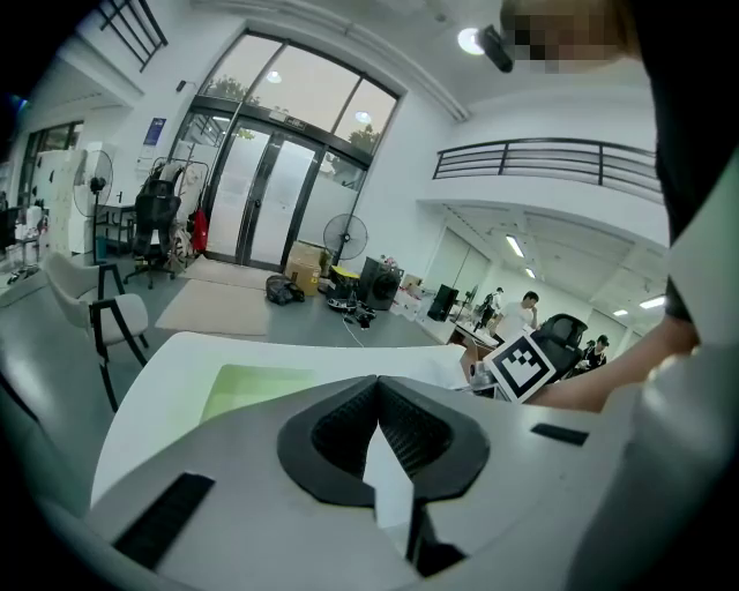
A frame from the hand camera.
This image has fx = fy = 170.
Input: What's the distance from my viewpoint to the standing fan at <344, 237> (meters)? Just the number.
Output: 2.9
